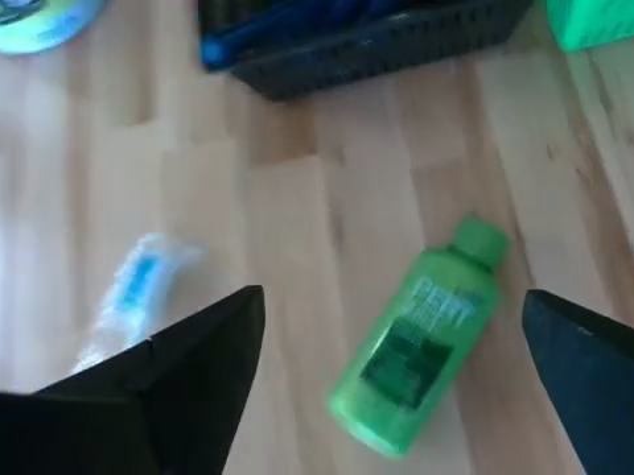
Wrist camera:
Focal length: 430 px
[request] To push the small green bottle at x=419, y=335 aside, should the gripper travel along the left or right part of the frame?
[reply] right
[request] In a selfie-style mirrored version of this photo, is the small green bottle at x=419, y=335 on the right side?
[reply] no
